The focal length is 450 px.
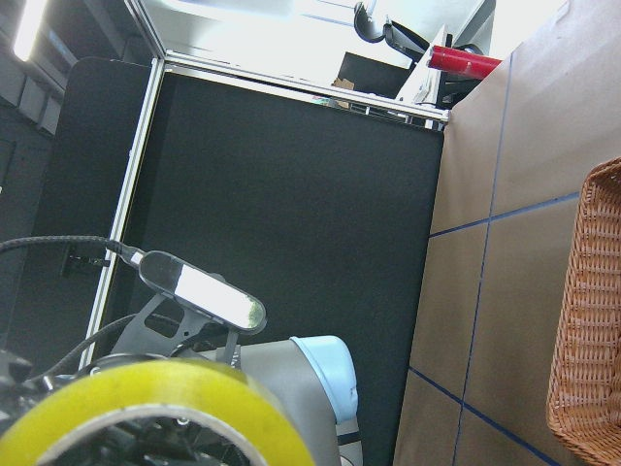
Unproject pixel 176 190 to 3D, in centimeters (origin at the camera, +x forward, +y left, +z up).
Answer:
(136.0, 41.1, 12.4)

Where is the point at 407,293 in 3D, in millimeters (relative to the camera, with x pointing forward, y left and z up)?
(1377, -293, -191)

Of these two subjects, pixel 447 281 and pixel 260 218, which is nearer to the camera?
pixel 447 281

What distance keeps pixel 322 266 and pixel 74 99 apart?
0.909 metres

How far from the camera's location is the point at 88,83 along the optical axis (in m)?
1.367

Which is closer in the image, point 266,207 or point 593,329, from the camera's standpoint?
point 593,329

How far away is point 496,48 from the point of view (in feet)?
4.541

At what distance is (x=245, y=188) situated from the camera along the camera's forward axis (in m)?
1.379

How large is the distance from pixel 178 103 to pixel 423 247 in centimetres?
88.0

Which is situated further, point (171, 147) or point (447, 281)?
point (171, 147)

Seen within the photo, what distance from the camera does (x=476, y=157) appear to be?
113.1 cm

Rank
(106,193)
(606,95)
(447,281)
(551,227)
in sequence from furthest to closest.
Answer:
(106,193) > (447,281) > (551,227) > (606,95)

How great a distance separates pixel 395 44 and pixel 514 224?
199.6 centimetres

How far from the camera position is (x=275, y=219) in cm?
137.7

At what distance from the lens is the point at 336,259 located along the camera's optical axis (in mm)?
1377

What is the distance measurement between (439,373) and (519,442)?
37.8 cm

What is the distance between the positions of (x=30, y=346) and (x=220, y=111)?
87.9cm

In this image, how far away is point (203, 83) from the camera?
55.02 inches

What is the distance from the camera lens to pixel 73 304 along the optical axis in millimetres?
1295

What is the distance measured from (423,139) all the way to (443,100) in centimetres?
79.2

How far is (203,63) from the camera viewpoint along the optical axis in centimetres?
136.1

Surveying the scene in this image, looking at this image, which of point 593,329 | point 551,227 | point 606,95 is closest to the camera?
point 593,329

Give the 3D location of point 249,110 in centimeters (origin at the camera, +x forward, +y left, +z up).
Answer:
(140.2, 19.3, 37.9)
